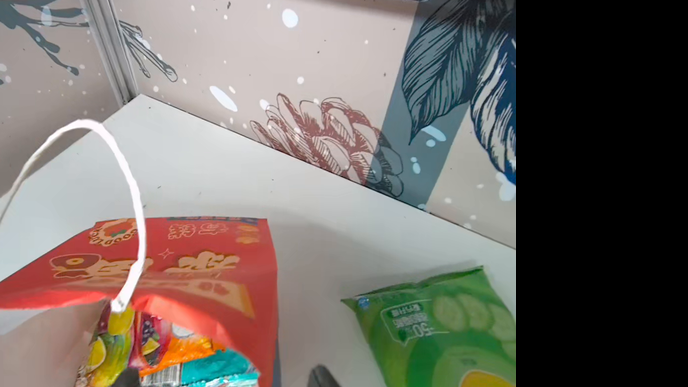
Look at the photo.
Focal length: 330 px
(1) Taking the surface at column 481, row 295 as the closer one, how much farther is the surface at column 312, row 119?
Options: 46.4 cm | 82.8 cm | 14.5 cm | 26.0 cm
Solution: 14.5 cm
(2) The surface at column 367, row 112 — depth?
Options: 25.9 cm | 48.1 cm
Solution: 48.1 cm
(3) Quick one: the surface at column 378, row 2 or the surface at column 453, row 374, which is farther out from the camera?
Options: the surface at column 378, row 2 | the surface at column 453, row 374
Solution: the surface at column 378, row 2
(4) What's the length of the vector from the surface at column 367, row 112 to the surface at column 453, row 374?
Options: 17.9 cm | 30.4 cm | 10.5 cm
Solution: 30.4 cm
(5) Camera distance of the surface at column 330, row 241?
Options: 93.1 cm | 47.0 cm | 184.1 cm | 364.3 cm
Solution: 47.0 cm
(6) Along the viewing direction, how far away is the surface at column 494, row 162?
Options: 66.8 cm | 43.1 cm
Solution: 43.1 cm
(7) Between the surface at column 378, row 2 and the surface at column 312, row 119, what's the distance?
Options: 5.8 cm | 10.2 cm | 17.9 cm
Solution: 17.9 cm
